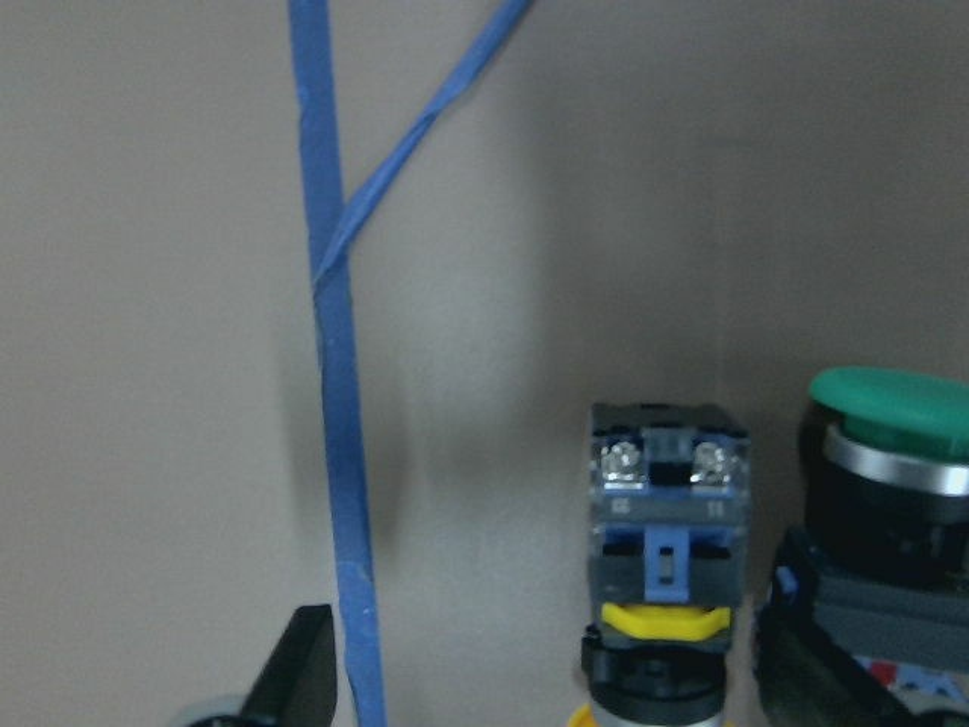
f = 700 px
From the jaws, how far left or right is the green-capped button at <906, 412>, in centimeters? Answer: 7.0 centimeters to the right
